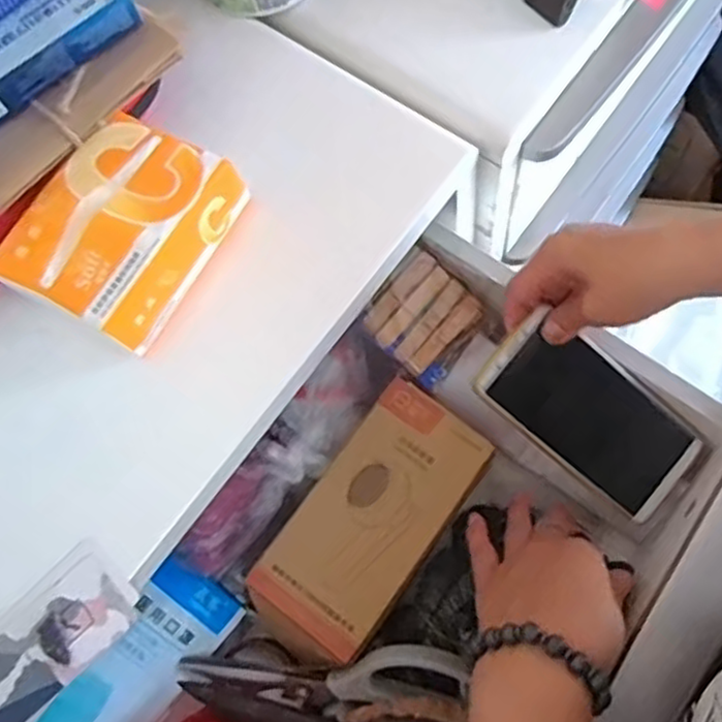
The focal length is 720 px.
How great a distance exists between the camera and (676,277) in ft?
1.255

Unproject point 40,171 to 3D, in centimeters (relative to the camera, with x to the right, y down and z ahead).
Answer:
(-17.2, -10.4, 41.0)

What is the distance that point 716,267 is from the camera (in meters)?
0.372

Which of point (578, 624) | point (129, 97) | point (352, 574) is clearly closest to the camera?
point (578, 624)

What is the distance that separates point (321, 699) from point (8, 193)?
348 mm

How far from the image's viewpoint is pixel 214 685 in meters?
0.478

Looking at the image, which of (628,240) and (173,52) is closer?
(628,240)

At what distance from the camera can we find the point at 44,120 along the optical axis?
41.0 centimetres

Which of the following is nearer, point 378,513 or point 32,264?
point 32,264

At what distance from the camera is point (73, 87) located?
0.418 metres

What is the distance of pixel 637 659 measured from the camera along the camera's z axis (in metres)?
0.406

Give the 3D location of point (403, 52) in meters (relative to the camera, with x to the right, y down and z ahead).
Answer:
(0.030, -0.215, 0.489)

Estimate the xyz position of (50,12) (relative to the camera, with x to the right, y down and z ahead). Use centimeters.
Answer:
(-16.8, -19.1, 40.5)

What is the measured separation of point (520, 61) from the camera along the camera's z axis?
19.03 inches

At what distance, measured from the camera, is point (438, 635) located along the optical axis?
469 mm

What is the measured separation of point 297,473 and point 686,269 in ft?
0.936

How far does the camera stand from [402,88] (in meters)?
0.486

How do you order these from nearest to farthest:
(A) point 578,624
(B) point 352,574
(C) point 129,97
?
(A) point 578,624 → (C) point 129,97 → (B) point 352,574

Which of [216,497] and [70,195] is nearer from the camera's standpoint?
[70,195]

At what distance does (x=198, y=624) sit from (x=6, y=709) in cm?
12.7

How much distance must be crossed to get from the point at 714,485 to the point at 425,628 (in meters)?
0.206

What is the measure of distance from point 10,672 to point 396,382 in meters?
0.264

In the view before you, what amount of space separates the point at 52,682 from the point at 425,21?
45.6 cm
